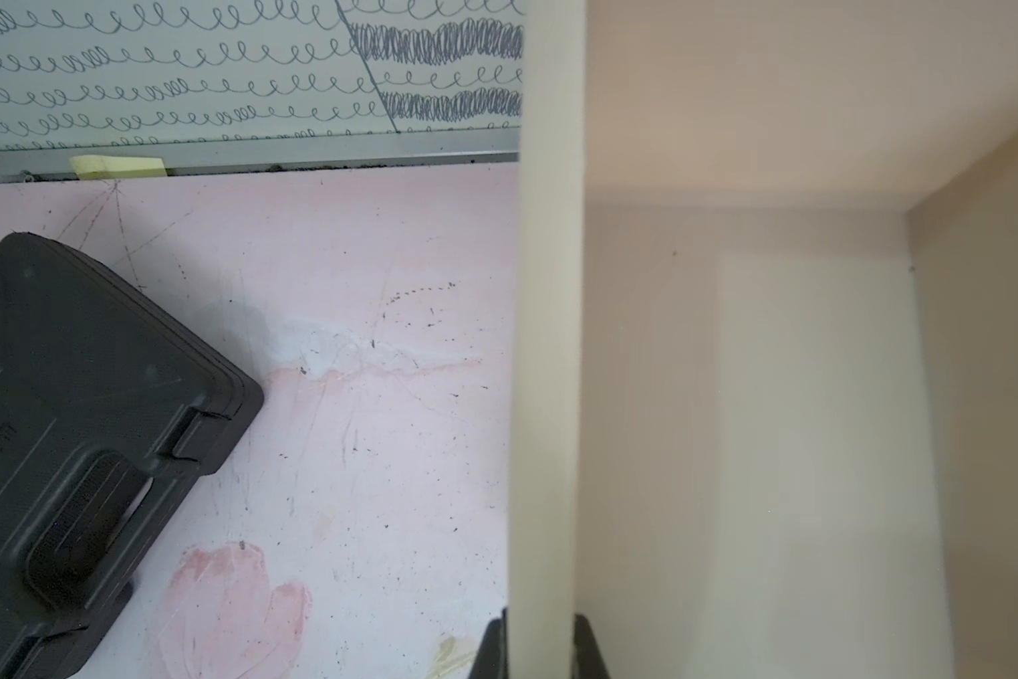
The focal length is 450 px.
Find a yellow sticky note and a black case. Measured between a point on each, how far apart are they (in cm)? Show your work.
Yellow sticky note: pixel (91, 165), depth ≈ 38.2 cm
Black case: pixel (73, 408), depth ≈ 28.3 cm
Difference across the image ≈ 20.9 cm
Depth difference = 38.2 - 28.3 = 9.9 cm
Distance = √(difference across the image² + depth difference²) = √(20.9² + 9.9²) = 23.1 cm
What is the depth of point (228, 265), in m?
0.359
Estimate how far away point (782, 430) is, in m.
0.166
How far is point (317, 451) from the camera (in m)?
0.339
